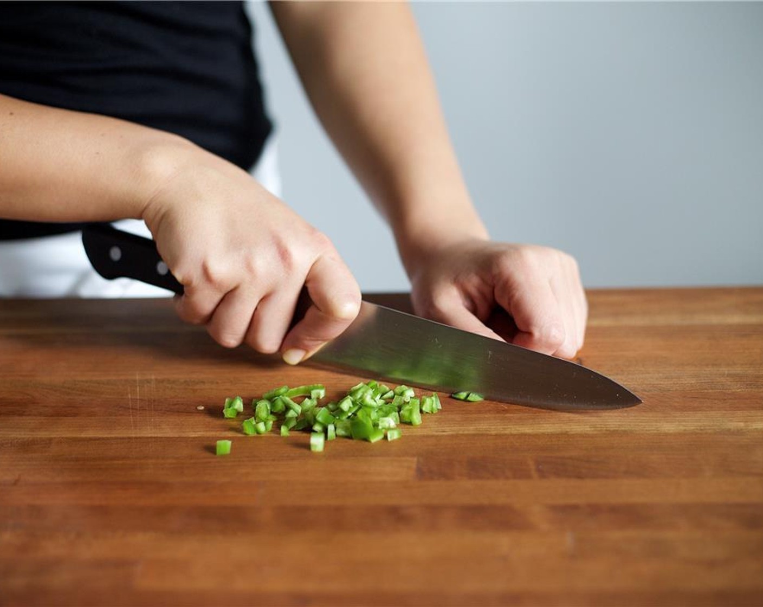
<question>What is the longest dimension of the chopped vegetable pile?
Options: 10.9 cm | 5.7 cm</question>
<answer>10.9 cm</answer>
<question>Could you tell me how long the chef's knife is in the real world?
Options: 29.9 cm | 16.0 cm</question>
<answer>29.9 cm</answer>
<question>For a two-finger grasp, how wide is the black knife handle?
Options: 4.6 cm | 2.7 cm | 1.5 cm | 8.0 cm</question>
<answer>2.7 cm</answer>
